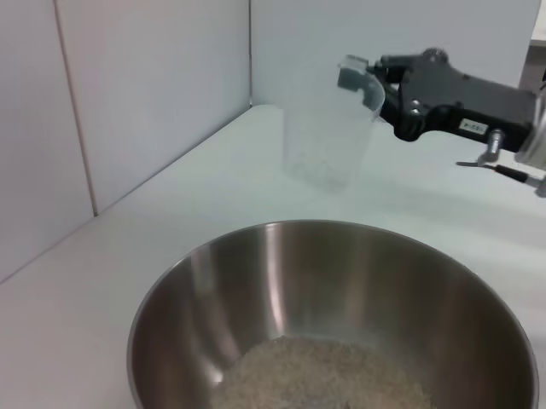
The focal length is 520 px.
(1) What depth would a depth sensor at the camera report for the rice at (324, 375)?
Solution: Close to 0.372 metres.
(2) How much farther from the camera is the point at (391, 175) than the bowl at (281, 282)?
Solution: Around 0.237 metres, I think.
(3) Camera-to-point at (541, 32) range?
Solution: Close to 1.430 metres.
(4) Is the point at (120, 139) or is the point at (148, 313) the farther one from the camera?
Solution: I think the point at (120, 139).
(5) How far is the rice at (324, 375) from the bowl at (281, 282)?
Solution: approx 0.074 metres
(6) please estimate depth for the point at (488, 195)
Solution: That's 0.596 metres.
